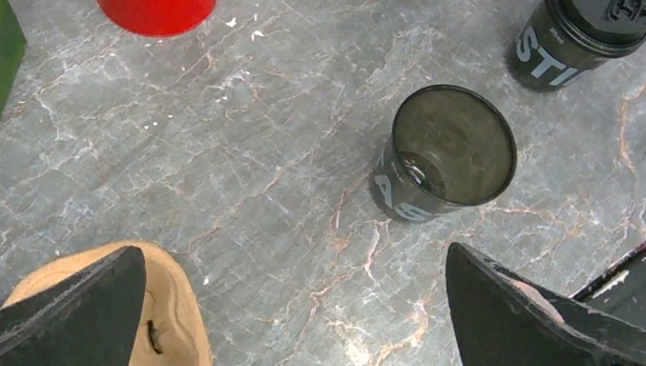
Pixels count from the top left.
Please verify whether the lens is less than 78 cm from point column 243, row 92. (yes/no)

yes

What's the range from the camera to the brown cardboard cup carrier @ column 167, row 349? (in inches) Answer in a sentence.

Seen from the camera, the brown cardboard cup carrier @ column 167, row 349 lies at a depth of 12.2 in.

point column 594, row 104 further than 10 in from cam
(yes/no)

yes

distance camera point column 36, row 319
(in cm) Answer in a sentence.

From where the picture was taken, point column 36, row 319 is about 8.9 cm away.

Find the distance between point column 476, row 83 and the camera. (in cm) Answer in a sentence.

The z-distance from the camera to point column 476, row 83 is 49.5 cm.

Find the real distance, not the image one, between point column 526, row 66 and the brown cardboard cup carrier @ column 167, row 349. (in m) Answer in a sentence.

The vector from point column 526, row 66 to the brown cardboard cup carrier @ column 167, row 349 has a length of 0.384 m.

